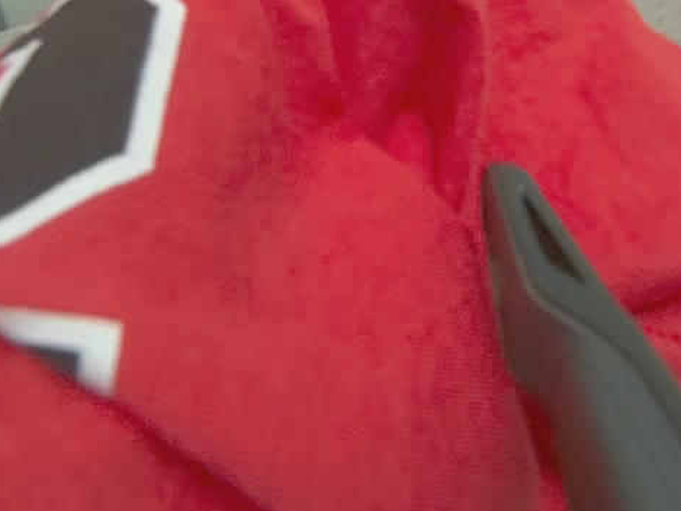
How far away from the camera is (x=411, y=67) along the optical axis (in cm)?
11.0

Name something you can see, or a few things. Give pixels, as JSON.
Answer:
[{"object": "jersey", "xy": [296, 325]}]

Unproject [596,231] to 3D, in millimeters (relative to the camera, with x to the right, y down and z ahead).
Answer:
(43, -4, 119)

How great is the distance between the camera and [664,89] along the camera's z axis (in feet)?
0.421

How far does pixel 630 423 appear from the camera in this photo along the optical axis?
6.6cm

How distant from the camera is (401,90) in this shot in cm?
11.0

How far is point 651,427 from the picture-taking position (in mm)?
66

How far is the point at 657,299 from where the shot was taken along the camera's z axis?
117 millimetres

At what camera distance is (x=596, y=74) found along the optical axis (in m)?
0.129

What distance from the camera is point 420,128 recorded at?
11.2 centimetres
